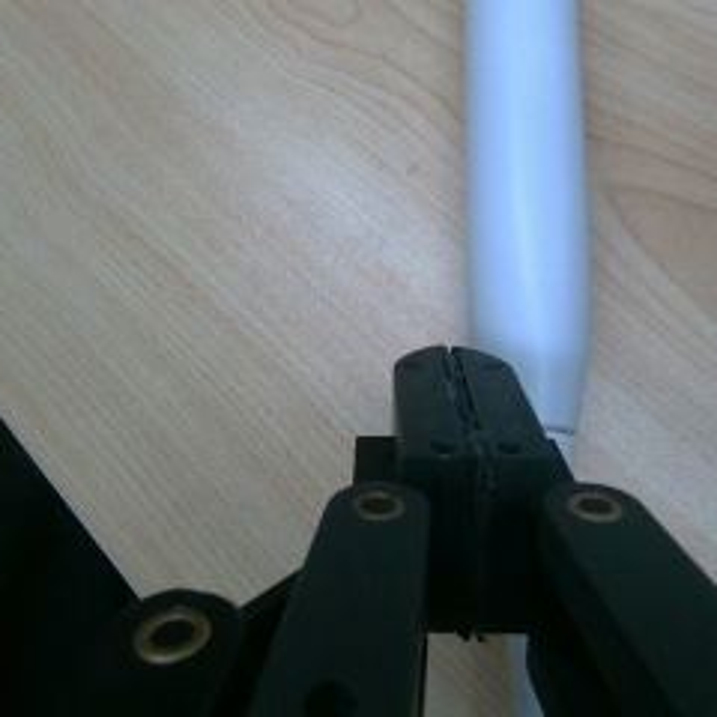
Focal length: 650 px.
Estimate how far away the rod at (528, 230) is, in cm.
13.4
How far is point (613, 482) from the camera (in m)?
0.129
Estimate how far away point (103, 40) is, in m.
0.182
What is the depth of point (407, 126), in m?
0.159
